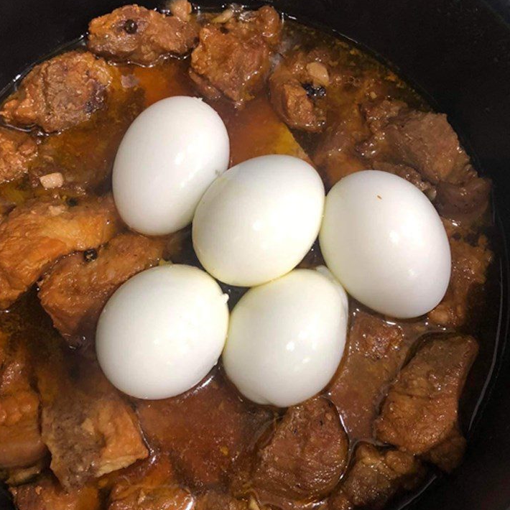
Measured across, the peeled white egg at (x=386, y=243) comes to 4.1 cm.
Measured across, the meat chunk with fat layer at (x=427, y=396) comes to 2.5 cm.
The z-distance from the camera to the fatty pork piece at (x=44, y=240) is 35.6 cm.
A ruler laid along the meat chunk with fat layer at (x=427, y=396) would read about 4.6 cm.
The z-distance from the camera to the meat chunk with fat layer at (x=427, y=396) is 34.4 cm.
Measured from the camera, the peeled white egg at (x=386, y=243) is 32.8 cm away.
